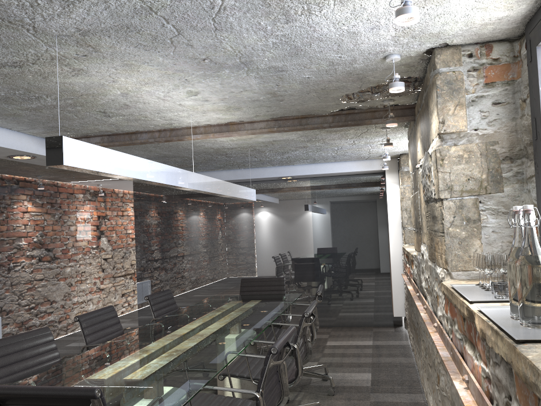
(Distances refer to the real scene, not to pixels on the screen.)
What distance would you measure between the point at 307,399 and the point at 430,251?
1744 millimetres

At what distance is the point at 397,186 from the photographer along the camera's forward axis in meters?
6.28

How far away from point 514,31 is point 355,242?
4.70 m

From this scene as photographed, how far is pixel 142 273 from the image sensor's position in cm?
737

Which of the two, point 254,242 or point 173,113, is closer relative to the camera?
point 173,113

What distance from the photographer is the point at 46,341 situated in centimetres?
294

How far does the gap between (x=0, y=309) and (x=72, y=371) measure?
9.07 ft

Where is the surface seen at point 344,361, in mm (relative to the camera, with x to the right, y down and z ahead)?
(729, 1568, 5023)

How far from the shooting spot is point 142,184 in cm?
742

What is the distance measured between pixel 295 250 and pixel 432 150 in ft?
15.0

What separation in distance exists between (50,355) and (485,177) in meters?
2.52

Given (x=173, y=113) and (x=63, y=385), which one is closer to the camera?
(x=63, y=385)

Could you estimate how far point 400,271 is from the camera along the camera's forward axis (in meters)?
6.23

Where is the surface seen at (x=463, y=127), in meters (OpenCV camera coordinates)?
(0.87, -0.34, 2.31)

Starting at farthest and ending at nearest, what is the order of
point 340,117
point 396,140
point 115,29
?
point 396,140 > point 340,117 > point 115,29

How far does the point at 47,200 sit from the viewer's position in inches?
216

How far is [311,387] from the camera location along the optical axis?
4.26 meters

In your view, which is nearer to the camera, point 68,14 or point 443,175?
point 68,14

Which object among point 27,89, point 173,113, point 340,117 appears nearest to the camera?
point 27,89

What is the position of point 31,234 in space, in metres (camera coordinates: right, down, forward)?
(-2.43, 0.32, 5.21)

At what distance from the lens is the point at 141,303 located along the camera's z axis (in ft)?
24.1

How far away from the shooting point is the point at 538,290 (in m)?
1.22

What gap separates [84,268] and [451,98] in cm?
501
